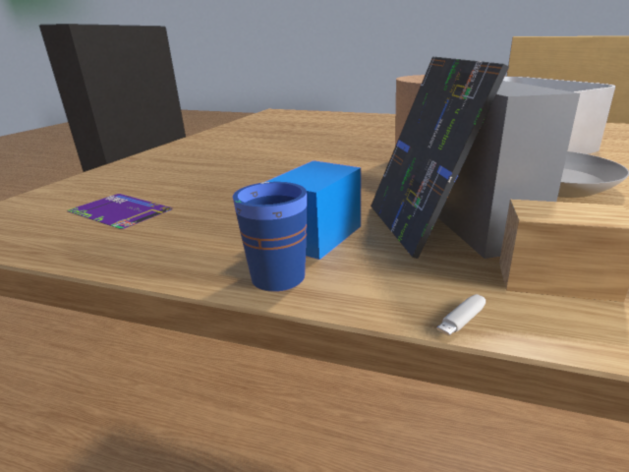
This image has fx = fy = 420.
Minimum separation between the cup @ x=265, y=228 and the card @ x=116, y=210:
14.9 centimetres
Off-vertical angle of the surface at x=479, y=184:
0 deg
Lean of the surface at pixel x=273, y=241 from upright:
4 deg
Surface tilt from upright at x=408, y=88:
0 deg
